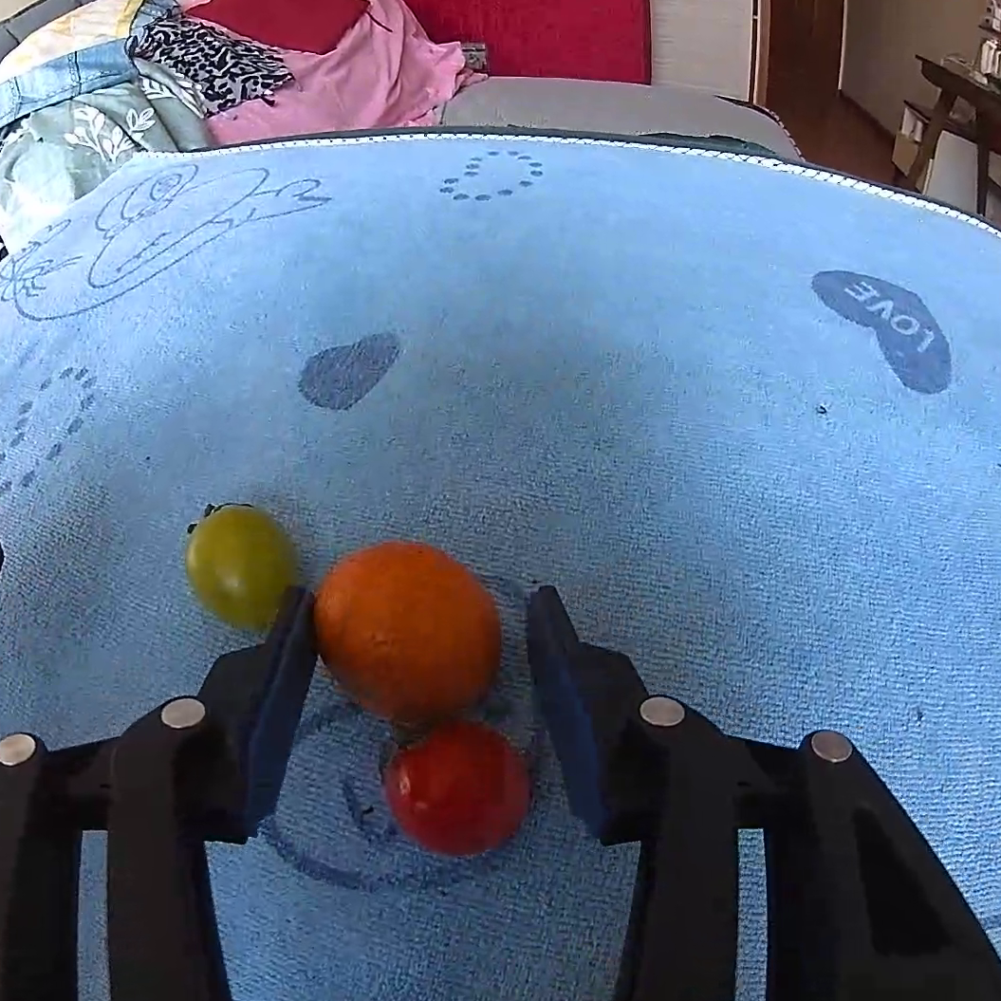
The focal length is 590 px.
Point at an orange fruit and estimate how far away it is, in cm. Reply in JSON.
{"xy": [405, 624], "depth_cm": 10.2}
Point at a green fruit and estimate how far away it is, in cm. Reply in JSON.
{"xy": [242, 561], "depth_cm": 12.9}
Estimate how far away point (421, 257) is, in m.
0.233
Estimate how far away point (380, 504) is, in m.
0.159
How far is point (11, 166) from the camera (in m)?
0.705
